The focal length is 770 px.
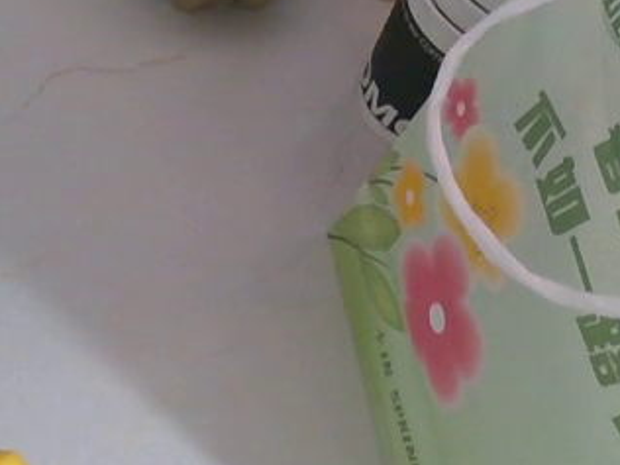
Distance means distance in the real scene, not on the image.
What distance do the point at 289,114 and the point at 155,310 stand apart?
0.14 m

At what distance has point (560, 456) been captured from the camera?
23.8 cm

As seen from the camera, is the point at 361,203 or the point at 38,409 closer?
the point at 38,409

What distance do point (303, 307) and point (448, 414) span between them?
0.11 meters

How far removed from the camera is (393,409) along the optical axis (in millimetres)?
355

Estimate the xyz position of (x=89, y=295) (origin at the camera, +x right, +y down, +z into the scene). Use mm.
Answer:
(-101, 29, 360)

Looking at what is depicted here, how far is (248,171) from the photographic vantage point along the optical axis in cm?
41.3

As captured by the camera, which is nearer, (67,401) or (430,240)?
(430,240)

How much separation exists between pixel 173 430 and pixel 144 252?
8.6 cm

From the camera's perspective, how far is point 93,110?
0.40m

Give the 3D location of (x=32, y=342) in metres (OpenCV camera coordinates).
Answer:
(-0.121, 0.048, 0.343)

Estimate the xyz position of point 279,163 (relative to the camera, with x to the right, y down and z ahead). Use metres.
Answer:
(-0.016, -0.038, 0.421)

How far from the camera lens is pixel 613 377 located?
21.1 centimetres

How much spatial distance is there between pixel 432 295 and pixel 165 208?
5.91 inches

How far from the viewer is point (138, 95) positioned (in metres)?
0.41

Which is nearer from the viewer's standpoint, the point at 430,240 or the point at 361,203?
the point at 430,240

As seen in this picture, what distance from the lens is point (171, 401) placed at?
0.35 meters

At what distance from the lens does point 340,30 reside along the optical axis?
476mm

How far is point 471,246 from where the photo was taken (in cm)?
27.4

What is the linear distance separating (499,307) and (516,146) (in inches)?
2.17

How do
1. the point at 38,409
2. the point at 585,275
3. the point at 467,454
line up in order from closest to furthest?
1. the point at 585,275
2. the point at 467,454
3. the point at 38,409

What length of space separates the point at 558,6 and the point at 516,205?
0.06 m

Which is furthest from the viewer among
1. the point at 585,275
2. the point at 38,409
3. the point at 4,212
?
the point at 4,212
